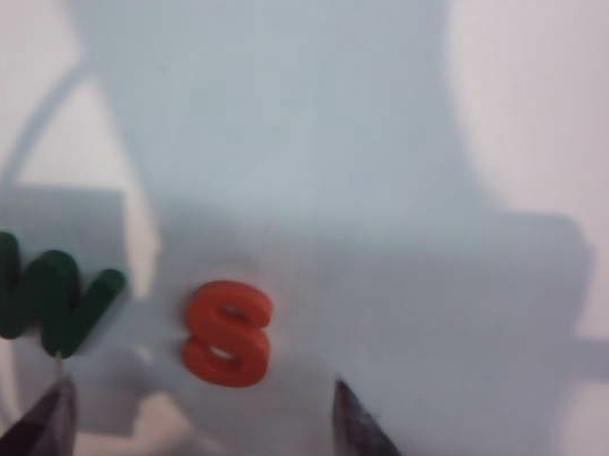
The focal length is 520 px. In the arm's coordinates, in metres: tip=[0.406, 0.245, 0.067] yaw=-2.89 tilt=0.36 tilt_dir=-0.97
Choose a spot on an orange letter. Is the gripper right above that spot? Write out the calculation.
Orange letter: at (227, 315)
Where the gripper would land: (225, 329)
Offset right in the image ≈ 0.000 m
Offset up in the image ≈ 0.002 m
Image right, in the arm's axes = (cos(yaw), sin(yaw)) = (cos(-2.89), sin(-2.89)) = (-0.969, -0.249)
Image up, in the arm's axes = (-sin(yaw), cos(yaw)) = (0.249, -0.969)
Move = offset right × image right + offset up × image up = 0.000 × (-0.969, -0.249) + 0.002 × (0.249, -0.969) = (0.000, -0.002) m
Target = tip + move = (0.406, 0.245) + (0.000, -0.002) = (0.406, 0.243) m
Length of the move = √(0.000² + (-0.002)²) = 0.002 m
Lined up (within 0.02 m)? 0.002 < 0.02, so yes
